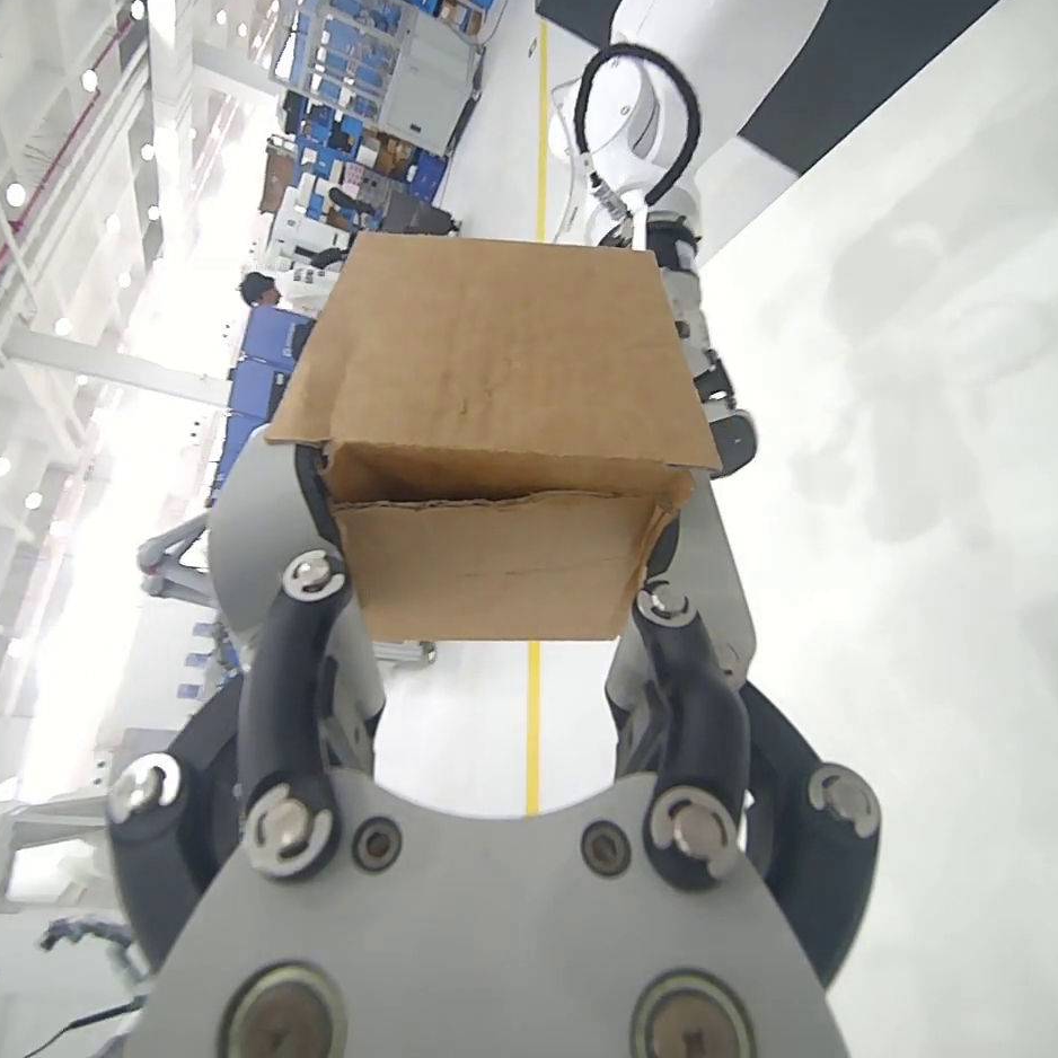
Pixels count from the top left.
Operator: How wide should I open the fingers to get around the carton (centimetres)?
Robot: 8.3
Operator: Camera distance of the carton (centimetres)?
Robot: 11.0
